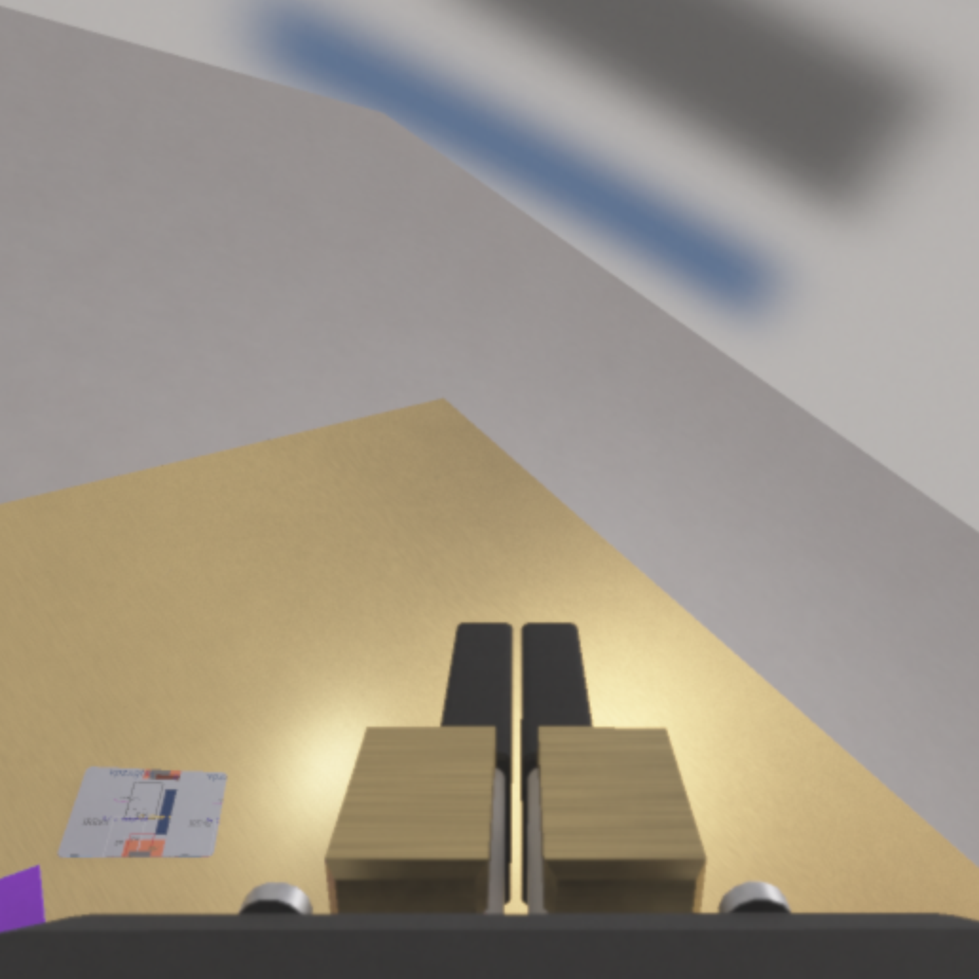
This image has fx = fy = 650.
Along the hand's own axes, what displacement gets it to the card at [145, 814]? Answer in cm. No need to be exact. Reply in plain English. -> 24 cm to the left, 28 cm down and 25 cm forward, relative to the hand.
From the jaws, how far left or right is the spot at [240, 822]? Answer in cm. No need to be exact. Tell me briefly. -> That's 19 cm to the left.
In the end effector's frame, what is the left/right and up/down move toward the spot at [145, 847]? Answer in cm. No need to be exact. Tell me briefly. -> You'd go 23 cm to the left and 29 cm down.
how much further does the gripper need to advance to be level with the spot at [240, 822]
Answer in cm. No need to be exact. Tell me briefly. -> Still 27 cm.
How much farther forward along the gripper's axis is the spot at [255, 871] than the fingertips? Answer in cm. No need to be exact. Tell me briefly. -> About 24 cm along the axis.
